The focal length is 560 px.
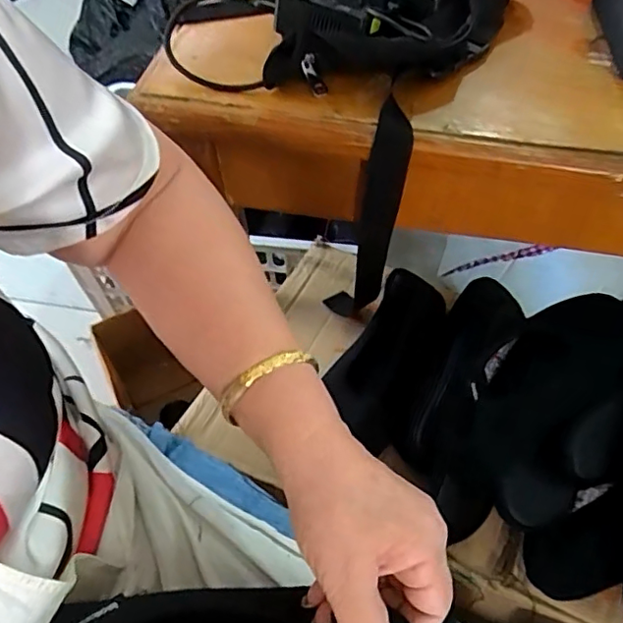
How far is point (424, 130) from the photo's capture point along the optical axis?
1.447ft

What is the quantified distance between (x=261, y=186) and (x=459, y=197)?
17.6 cm

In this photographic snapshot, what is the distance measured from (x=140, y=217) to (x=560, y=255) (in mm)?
795

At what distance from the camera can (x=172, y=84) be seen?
48.1cm

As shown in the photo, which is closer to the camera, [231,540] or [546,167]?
[231,540]

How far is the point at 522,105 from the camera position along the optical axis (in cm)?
45.4

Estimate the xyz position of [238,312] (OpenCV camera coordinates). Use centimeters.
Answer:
(-3.7, 0.1, 32.2)

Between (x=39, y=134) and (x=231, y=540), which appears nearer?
(x=39, y=134)

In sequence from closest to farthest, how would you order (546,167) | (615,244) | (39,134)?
1. (39,134)
2. (546,167)
3. (615,244)

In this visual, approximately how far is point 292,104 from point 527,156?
0.191m

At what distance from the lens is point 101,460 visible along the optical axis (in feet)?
1.252

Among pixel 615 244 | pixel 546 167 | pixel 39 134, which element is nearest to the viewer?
pixel 39 134

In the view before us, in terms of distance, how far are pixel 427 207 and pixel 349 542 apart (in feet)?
1.060

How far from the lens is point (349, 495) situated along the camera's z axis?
10.78 inches

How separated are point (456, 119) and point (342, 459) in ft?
0.971

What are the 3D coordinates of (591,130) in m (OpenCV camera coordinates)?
(0.226, -0.145, 0.429)

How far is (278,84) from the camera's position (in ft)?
1.520

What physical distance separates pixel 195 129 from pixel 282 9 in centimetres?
11.6

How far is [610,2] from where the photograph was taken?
527 mm

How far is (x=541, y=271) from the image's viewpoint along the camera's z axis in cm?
94.7

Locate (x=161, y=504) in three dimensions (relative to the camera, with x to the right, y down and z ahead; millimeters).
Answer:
(-97, 131, 396)

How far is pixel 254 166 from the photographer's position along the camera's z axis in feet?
1.635
